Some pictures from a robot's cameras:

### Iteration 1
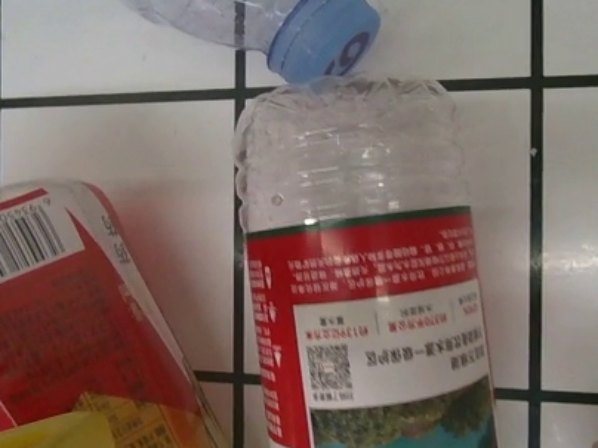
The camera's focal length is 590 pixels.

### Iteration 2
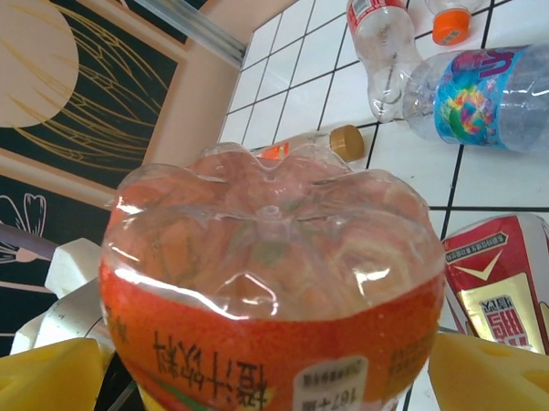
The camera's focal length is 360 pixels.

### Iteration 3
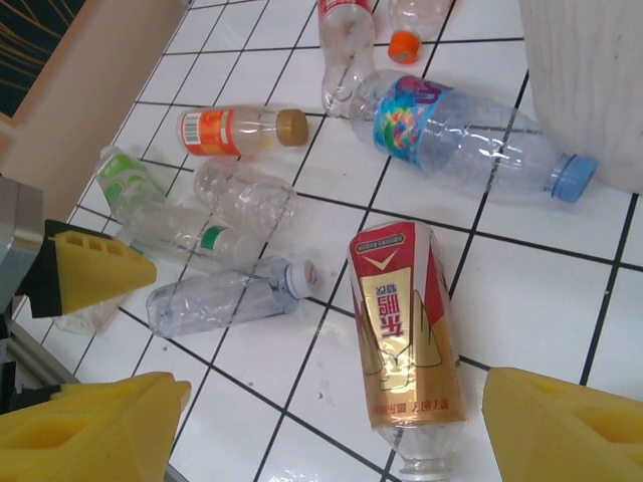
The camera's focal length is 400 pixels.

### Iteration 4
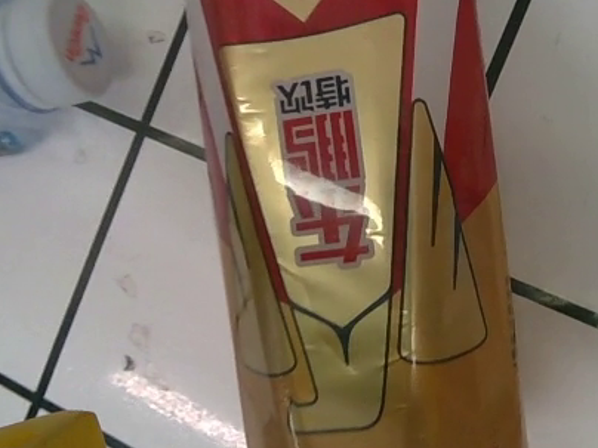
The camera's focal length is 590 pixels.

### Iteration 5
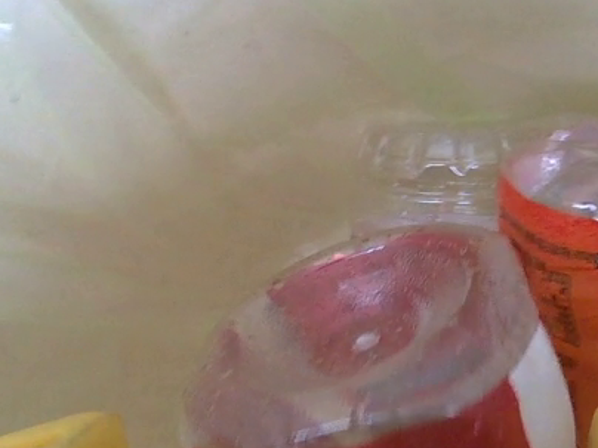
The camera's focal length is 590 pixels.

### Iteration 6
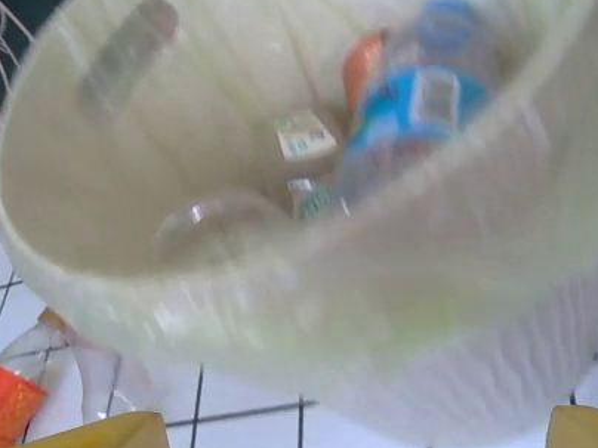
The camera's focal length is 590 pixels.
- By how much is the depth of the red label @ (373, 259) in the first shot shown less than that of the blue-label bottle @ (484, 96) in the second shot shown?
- 10.6 cm
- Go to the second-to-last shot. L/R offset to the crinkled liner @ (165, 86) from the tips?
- 4.6 cm left
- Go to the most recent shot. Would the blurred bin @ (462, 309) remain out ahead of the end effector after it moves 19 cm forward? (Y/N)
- N
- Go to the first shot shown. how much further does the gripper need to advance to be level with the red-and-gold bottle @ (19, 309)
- ~5.9 cm
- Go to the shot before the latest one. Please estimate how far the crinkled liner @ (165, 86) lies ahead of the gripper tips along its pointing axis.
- ~7.4 cm
